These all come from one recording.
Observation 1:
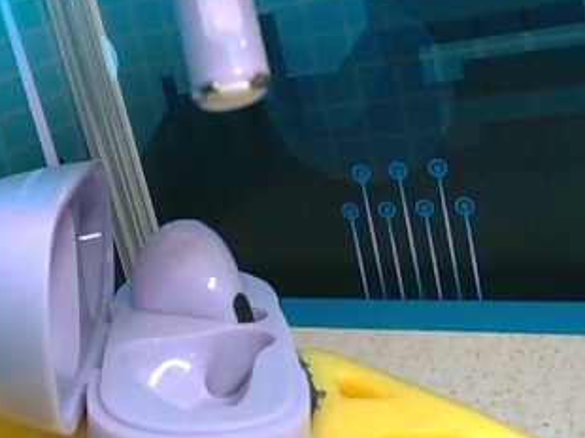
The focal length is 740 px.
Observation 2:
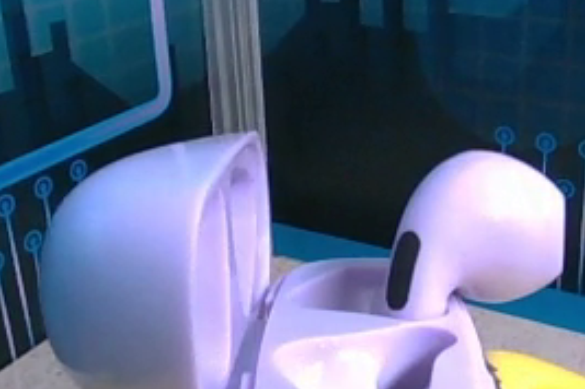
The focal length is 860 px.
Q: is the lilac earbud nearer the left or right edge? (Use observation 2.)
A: Right
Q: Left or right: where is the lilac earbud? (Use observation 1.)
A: Left
